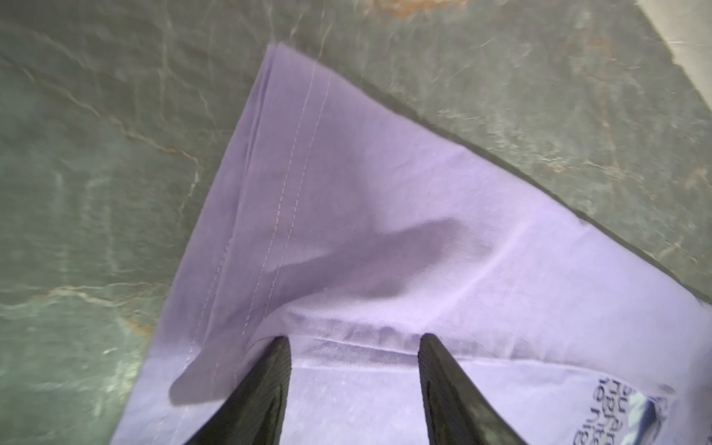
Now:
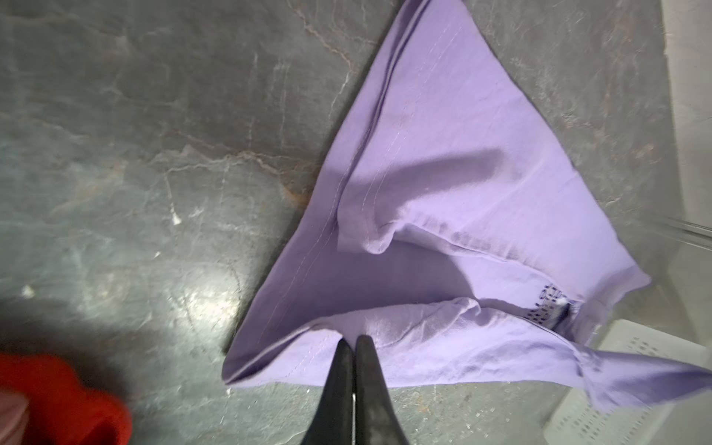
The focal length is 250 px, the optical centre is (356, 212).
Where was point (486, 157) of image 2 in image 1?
[432, 231]
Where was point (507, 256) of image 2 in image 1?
[512, 355]
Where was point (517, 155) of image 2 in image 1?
[481, 221]
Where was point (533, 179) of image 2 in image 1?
[521, 245]
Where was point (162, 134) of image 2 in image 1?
out of view
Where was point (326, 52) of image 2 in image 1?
[160, 154]
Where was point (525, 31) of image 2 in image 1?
[449, 79]
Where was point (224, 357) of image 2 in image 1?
out of view
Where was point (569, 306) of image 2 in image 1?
[652, 405]
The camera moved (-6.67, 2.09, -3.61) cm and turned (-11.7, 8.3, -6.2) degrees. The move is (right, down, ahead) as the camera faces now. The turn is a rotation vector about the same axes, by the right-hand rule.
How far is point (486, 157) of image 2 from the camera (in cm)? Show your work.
Same point in image 1: (432, 231)
Lens distortion: small
Corrected for the turn = (432, 231) rotated by (11.7, -8.3, 6.2) degrees = (394, 186)
Disparity in x = 394 - 486 = -92 px
Pixels from centre = 394 - 356 = 38 px
Depth = (focal length · move right - pixels from centre · move ahead) / disparity = (250 · (-6.67) - 38 · (-3.61)) / (-92) = (-1667.5 - (-137.18)) / (-92) = -1530.32 / (-92) = 16.6 cm
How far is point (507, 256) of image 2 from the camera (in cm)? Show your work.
Same point in image 1: (512, 355)
Lens distortion: small, but non-square pixels can throw off triangulation
Depth ≈ 22.3 cm
